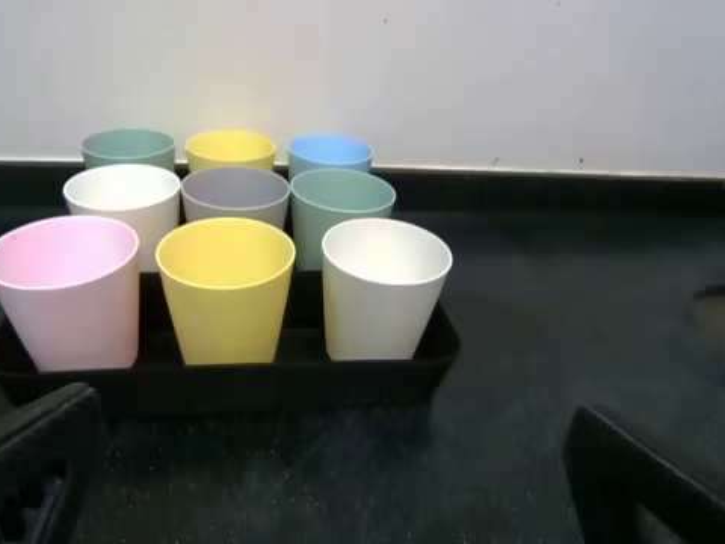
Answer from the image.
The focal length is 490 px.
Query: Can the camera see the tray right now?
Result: yes
